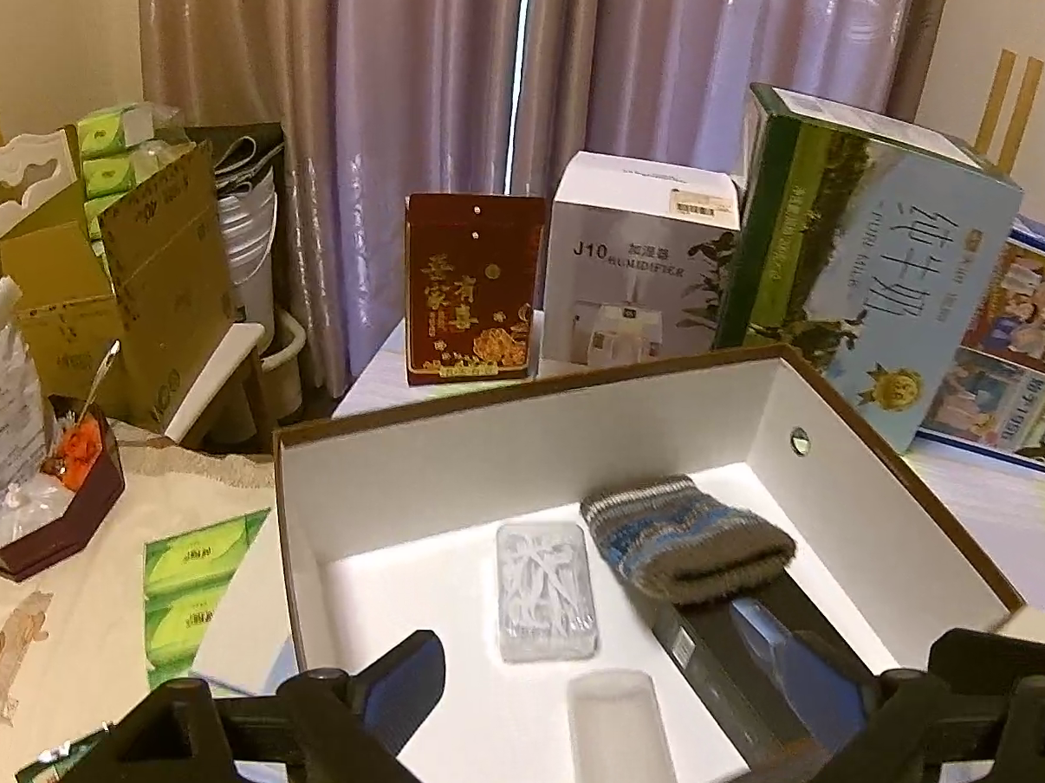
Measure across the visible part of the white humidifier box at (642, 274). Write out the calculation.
Real size ≈ 13.2 cm
Edge pixels: (546, 260), (722, 287)
Size in the image = sqrt((722 - 546)^2 + (287 - 260)^2) = 178 px
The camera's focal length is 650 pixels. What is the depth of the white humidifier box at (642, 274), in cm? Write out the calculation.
Distance from the camera = focal length * real size / size in the image = 650 * 13.2 / 178 = 48.2 cm
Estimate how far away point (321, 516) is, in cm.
36.6
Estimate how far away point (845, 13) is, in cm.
100.4
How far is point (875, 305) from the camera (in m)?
0.453
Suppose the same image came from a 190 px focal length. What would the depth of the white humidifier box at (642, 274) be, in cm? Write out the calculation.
Distance from the camera = focal length * real size / size in the image = 190 * 13.2 / 178 = 14.1 cm
